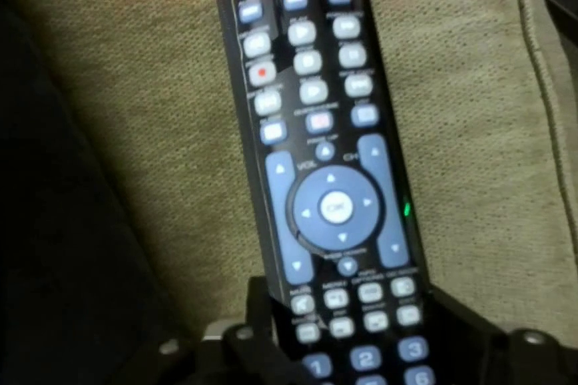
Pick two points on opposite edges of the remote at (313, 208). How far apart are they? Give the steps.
Real size ≈ 5.0 cm
Endpoints: (256, 221), (408, 189)
Size in pixels = sqrt((408 - 256)^2 + (221 - 189)^2) = 155 px
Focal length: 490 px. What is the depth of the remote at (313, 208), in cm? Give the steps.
Depth = focal length * real size / size in pixels = 490 * 5.0 / 155 = 15.8 cm
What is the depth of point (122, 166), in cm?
30.5
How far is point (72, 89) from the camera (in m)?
0.306
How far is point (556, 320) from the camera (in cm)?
29.6
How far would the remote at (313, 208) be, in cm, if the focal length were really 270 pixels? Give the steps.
Depth = focal length * real size / size in pixels = 270 * 5.0 / 155 = 8.7 cm
